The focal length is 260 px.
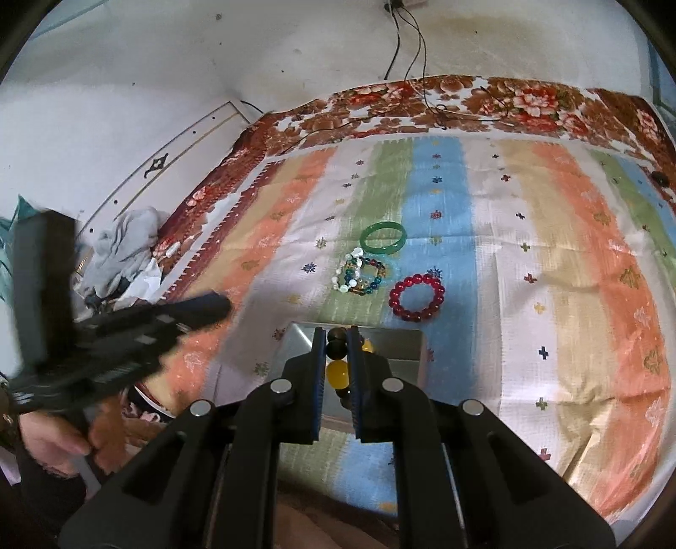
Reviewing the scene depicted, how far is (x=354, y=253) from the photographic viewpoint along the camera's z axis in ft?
1.273

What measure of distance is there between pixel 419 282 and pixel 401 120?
0.639 meters

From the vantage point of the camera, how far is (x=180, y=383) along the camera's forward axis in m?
0.326

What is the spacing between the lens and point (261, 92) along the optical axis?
106.2 centimetres

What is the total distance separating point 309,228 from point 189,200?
0.640 m

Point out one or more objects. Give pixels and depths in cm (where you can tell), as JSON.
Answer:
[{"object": "floral blanket", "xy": [464, 101], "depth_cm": 66.5}, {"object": "striped cloth", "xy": [549, 253], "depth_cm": 28.3}, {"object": "green bangle", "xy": [382, 238]}, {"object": "yellow-and-black bead bracelet", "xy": [336, 370]}, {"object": "red bead bracelet", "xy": [418, 297]}]

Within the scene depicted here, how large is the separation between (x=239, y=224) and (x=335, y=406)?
1.635 ft

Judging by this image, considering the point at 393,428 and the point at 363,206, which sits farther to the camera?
the point at 363,206

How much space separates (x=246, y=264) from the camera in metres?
0.473

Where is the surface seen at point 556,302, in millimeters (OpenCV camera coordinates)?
(265, 34, 231)

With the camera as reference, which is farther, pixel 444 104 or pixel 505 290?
pixel 444 104

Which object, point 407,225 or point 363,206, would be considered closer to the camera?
point 407,225

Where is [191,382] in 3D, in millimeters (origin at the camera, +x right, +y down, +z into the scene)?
(-221, 164, 320)

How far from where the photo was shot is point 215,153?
1.022m

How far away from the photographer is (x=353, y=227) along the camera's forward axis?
439 mm

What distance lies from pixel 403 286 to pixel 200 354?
0.319 metres

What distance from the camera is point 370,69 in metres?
0.839

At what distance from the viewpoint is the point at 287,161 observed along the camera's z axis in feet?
2.489
